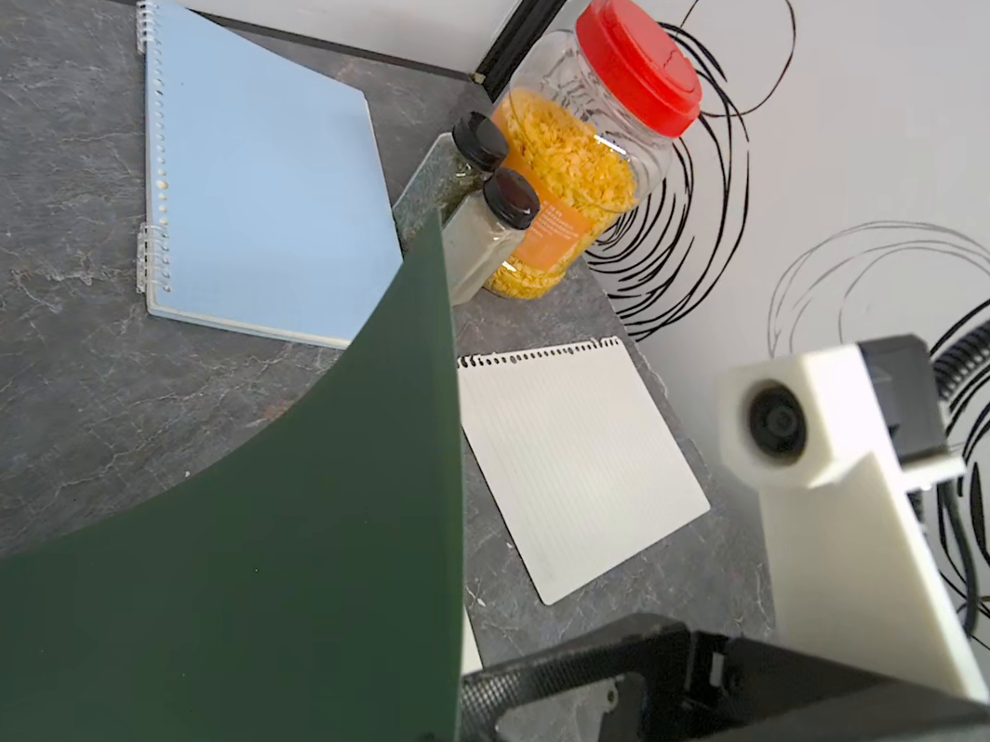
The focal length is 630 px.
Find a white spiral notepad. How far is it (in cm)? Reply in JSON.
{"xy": [575, 449], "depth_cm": 52.1}
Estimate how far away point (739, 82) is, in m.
0.604
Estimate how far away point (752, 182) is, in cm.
61.2
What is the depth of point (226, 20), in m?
0.552
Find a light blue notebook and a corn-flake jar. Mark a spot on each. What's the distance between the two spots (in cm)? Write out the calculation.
Light blue notebook: pixel (265, 240), depth ≈ 42.7 cm
Corn-flake jar: pixel (600, 100), depth ≈ 43.9 cm
Offset across the image ≈ 25.0 cm
Depth offset = 43.9 − 42.7 = 1.2 cm
Total distance = √(offset across the image² + depth offset²) = √(25.0² + 1.2²) = 25.0 cm
